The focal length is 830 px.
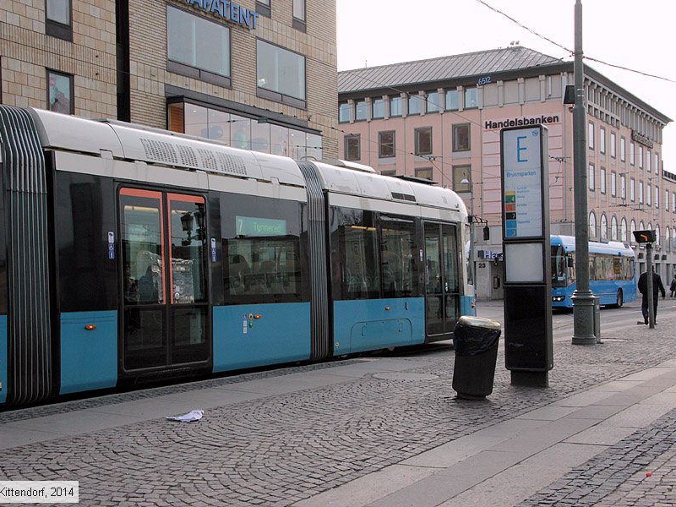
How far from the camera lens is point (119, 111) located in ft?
83.6

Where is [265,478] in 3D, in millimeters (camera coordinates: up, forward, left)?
(-1642, 6069, 527)

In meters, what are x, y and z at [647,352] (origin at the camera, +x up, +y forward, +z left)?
(-1.85, 15.66, -5.77)

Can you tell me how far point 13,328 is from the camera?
8.60 meters

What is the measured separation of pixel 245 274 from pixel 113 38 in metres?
15.3

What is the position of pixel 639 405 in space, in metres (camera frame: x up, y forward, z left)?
(-1.68, 9.31, -3.34)

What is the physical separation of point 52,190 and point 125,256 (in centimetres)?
122

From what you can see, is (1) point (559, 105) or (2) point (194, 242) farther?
(1) point (559, 105)

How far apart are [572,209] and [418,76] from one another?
15888mm

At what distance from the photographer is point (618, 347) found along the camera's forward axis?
16805 mm

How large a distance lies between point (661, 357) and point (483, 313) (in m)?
22.7

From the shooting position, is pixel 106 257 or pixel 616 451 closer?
pixel 616 451

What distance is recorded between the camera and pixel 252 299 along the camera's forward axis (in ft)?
39.1

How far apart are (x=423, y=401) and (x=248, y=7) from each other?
74.2ft

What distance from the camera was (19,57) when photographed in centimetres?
2179

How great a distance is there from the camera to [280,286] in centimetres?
1256

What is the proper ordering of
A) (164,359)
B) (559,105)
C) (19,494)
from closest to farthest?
(19,494) < (164,359) < (559,105)

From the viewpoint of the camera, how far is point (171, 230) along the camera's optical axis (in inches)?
419

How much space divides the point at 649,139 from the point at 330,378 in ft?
241

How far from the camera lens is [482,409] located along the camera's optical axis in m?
9.09

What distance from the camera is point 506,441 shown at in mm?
7407

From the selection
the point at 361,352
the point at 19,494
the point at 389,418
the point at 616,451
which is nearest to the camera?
the point at 19,494
